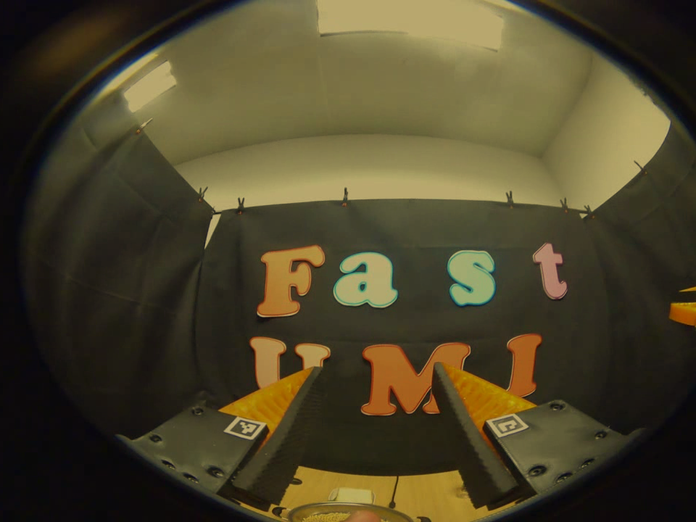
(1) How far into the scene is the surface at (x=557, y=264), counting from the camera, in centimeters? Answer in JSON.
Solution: {"value_cm": 47.1}
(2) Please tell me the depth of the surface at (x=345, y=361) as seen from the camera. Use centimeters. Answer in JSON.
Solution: {"value_cm": 61.7}
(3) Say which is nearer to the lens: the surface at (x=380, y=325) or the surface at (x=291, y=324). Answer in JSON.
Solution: {"value": "surface at (x=380, y=325)"}
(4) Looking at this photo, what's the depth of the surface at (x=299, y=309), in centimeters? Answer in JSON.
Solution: {"value_cm": 69.9}
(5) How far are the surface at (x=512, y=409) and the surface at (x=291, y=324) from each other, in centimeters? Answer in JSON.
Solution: {"value_cm": 70.5}
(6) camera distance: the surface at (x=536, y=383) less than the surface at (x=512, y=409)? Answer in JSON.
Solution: {"value": false}
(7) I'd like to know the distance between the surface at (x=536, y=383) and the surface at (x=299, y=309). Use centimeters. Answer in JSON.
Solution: {"value_cm": 83.1}
